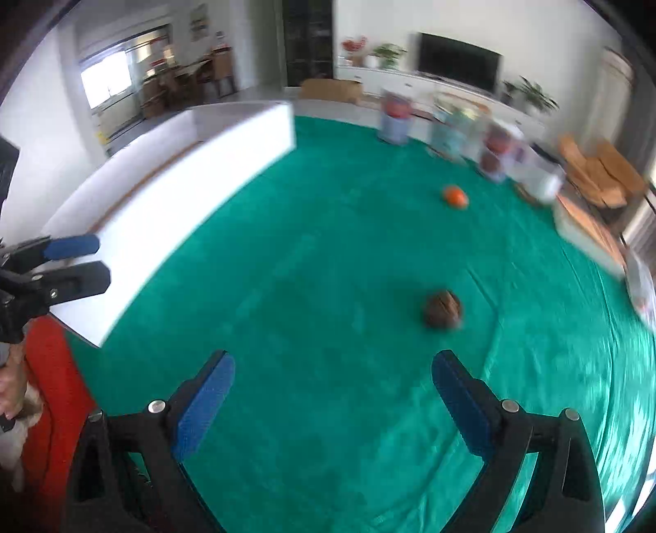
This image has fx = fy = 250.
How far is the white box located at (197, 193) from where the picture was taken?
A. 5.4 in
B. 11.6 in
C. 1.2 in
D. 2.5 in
B. 11.6 in
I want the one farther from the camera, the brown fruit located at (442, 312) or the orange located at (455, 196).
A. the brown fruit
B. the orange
B. the orange
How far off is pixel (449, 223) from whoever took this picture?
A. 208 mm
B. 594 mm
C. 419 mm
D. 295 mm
D. 295 mm
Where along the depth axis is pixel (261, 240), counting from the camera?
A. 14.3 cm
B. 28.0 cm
B. 28.0 cm
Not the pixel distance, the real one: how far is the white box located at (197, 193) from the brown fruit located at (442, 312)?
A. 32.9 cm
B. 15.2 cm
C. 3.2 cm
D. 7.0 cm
A. 32.9 cm
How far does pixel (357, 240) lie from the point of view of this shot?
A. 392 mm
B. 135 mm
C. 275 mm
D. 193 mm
C. 275 mm
